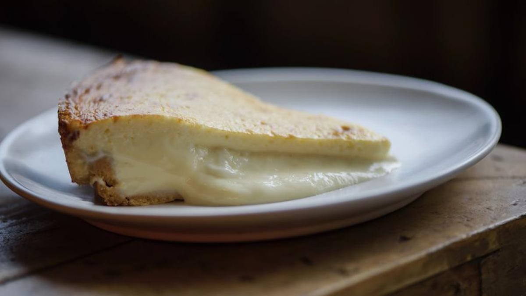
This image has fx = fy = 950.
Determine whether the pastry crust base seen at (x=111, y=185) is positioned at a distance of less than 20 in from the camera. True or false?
true
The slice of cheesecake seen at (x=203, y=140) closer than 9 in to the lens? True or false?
false
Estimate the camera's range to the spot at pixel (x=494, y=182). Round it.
14 in, roughly.
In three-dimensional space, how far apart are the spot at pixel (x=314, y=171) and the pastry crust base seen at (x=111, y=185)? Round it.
~3 in
